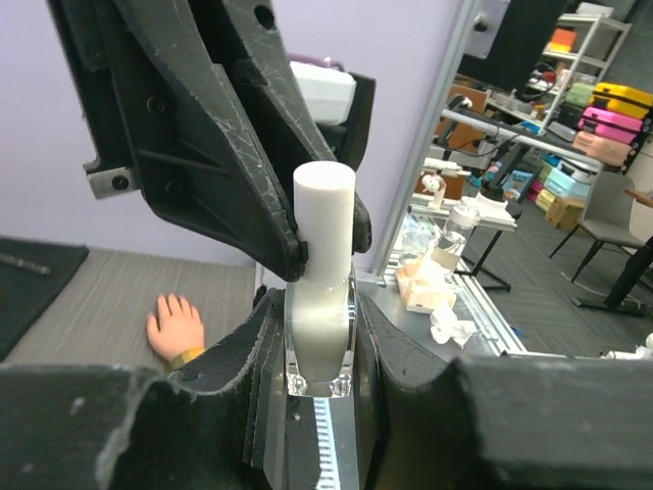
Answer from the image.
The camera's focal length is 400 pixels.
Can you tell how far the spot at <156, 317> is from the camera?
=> About 67.8 cm
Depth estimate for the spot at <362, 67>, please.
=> About 73.9 cm
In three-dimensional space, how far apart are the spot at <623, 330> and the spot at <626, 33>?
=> About 324.3 cm
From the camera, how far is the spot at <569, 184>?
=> About 405.1 cm
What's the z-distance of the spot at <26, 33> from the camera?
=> About 66.1 cm
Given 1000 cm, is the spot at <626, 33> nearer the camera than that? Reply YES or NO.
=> YES
